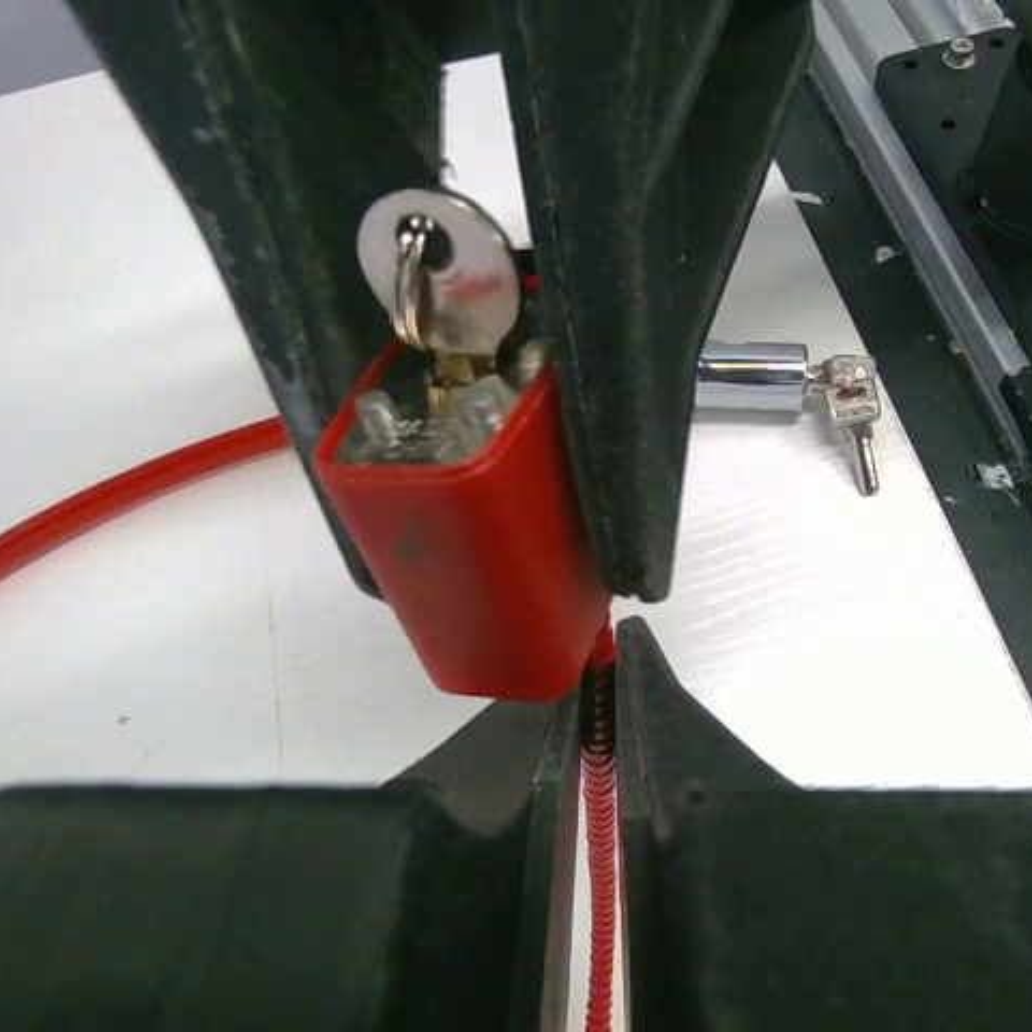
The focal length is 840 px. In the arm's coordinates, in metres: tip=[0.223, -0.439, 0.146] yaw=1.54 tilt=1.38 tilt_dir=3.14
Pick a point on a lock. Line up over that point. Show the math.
Lock: pixel (443, 463)
Going straight down, the gripper lands at: (597, 632)
Offset right in the picture: about 0.000 m
Offset up in the picture: about -0.019 m (as if seen from straight overhead; perspective puts the point's pixel above the landing spot)
Picture right, in the arm's axes = (cos(yaw), sin(yaw)) = (cos(1.54), sin(1.54)) = (0.031, 1.000)
Picture up, in the arm's axes = (-sin(yaw), cos(yaw)) = (-1.000, 0.031)
Move = offset right * picture right + offset up * picture up = 0.000 * (0.031, 1.000) + (-0.019) * (-1.000, 0.031) = (0.019, -0.001) m
Goal = tip + move = (0.223, -0.439) + (0.019, -0.001) = (0.242, -0.440) m
Distance to move = sqrt(0.019^2 + (-0.001)^2) = 0.019 m
Lined up before the move (within 0.02 m)? 0.019 < 0.02, so yes
